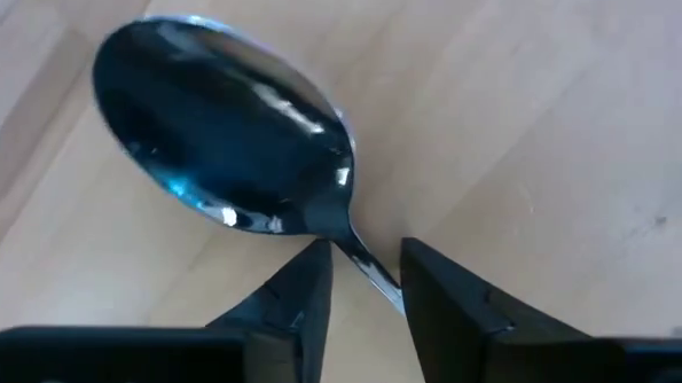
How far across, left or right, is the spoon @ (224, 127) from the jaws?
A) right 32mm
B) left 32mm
B) left 32mm
